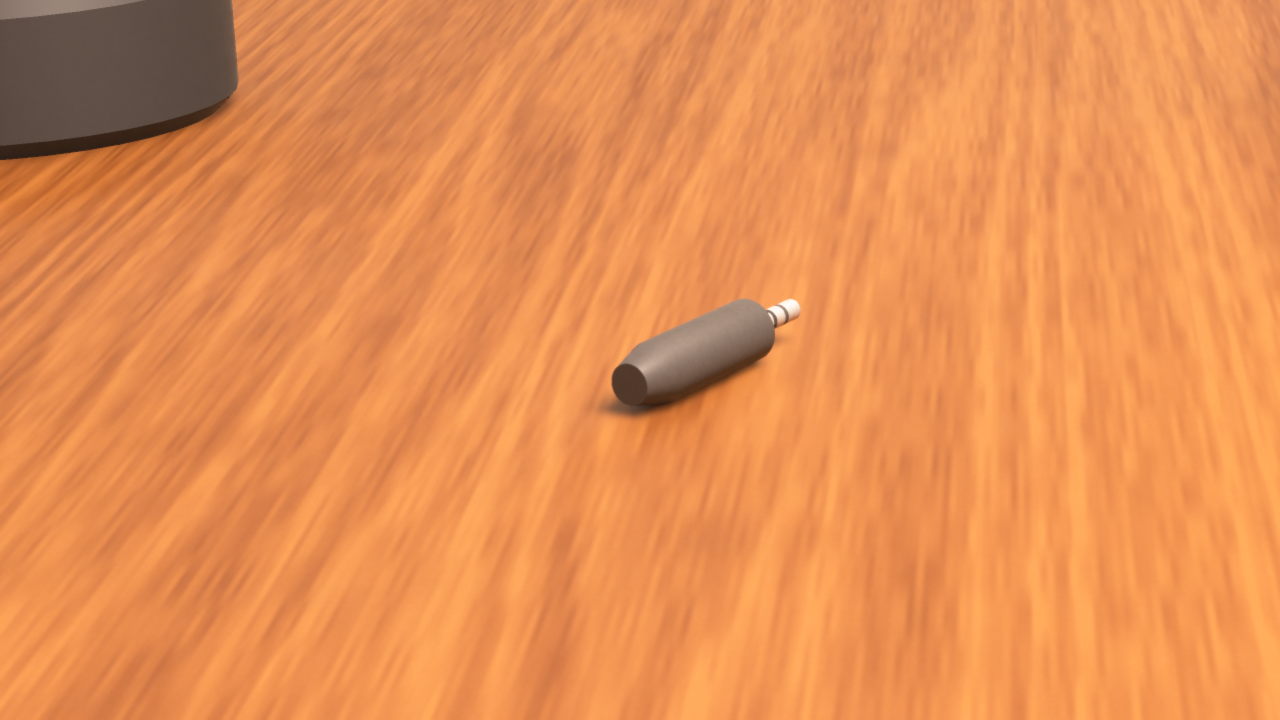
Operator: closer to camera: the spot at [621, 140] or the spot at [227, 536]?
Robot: the spot at [227, 536]
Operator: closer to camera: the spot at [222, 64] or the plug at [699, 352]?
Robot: the plug at [699, 352]
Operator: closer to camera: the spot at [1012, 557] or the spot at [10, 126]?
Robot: the spot at [1012, 557]
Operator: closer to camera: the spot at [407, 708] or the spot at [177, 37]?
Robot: the spot at [407, 708]
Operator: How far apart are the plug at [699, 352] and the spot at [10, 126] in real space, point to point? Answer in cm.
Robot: about 24.4 cm
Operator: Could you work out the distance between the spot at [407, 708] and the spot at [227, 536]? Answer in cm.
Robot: about 7.5 cm
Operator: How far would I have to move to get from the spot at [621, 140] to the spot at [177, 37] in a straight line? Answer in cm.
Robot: about 10.2 cm
